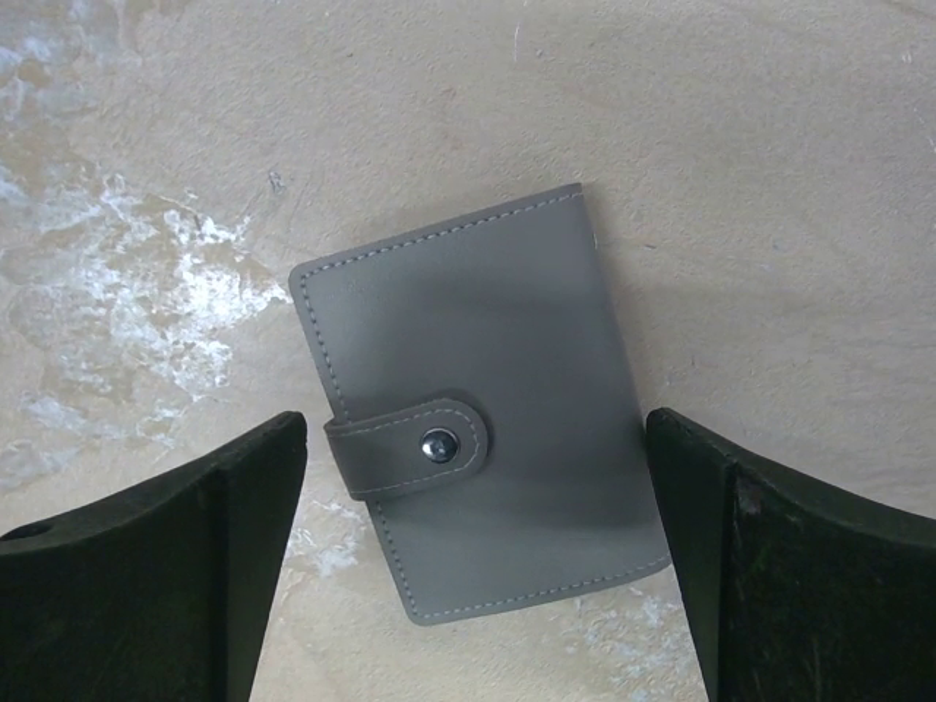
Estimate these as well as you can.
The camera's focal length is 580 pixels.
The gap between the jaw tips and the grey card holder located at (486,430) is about 7 millimeters.
